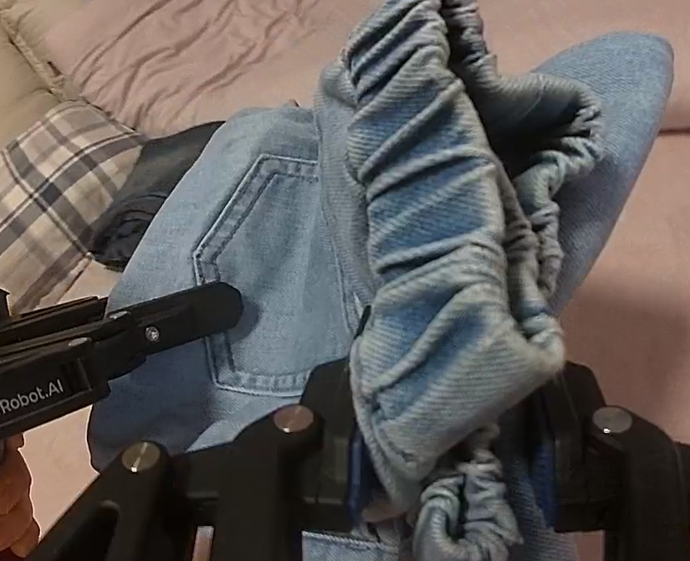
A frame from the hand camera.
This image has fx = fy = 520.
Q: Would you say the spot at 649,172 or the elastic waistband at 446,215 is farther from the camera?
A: The spot at 649,172
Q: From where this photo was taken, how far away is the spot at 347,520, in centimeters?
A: Around 7.5 cm
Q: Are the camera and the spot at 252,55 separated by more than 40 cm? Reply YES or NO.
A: YES
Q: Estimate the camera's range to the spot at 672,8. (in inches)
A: Around 12.4 in
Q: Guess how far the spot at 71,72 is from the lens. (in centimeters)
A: Around 78.7 cm
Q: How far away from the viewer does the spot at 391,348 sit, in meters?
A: Around 0.084 m
